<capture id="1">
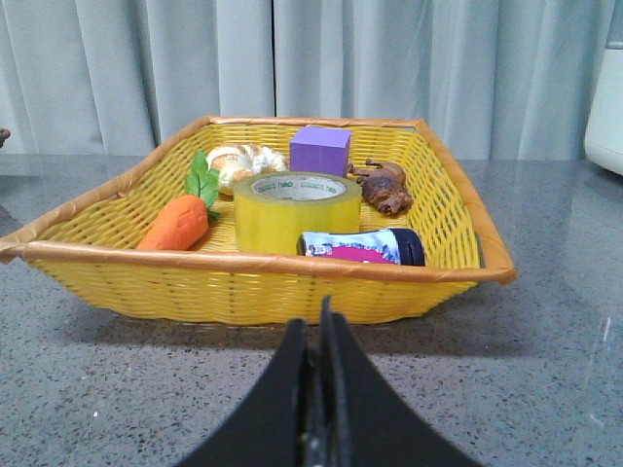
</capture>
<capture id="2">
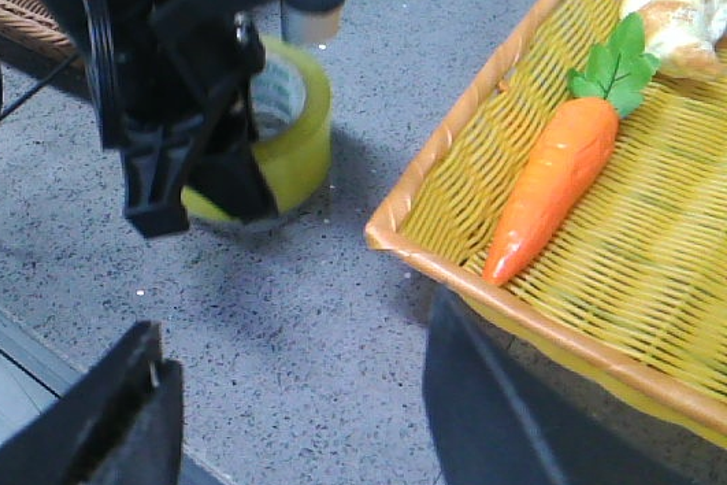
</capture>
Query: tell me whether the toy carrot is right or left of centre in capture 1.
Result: left
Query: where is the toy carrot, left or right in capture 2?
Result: right
